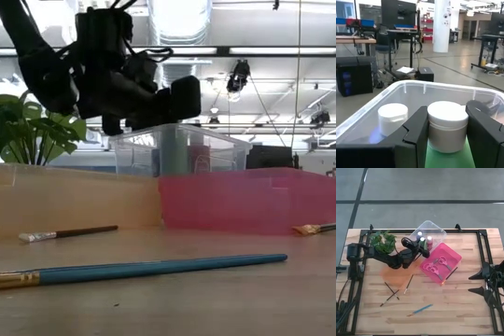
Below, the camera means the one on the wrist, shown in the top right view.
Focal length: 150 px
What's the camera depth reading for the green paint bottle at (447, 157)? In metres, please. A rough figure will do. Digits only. 0.1
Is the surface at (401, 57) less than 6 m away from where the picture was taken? yes
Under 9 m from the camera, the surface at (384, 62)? yes
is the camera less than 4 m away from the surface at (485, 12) no
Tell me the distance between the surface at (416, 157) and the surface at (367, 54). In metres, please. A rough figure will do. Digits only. 3.4
